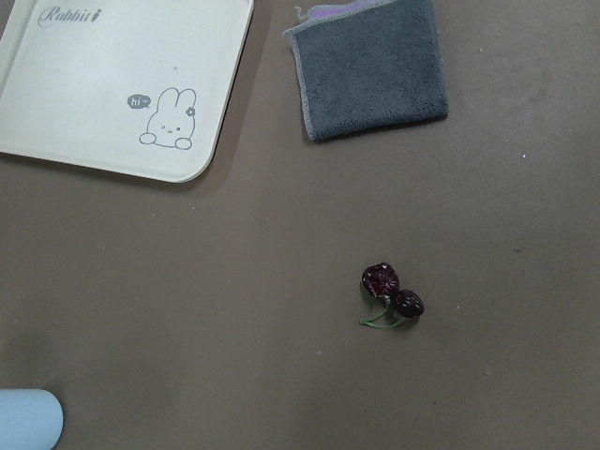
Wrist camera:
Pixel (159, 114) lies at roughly 437 millimeters from the camera.
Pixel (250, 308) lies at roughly 373 millimeters from the camera.
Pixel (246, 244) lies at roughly 386 millimeters from the camera.
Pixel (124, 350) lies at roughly 394 millimeters from the camera.
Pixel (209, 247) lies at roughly 395 millimeters from the camera.
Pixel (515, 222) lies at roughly 334 millimeters from the camera.
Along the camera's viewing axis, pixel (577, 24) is 354 millimeters out.
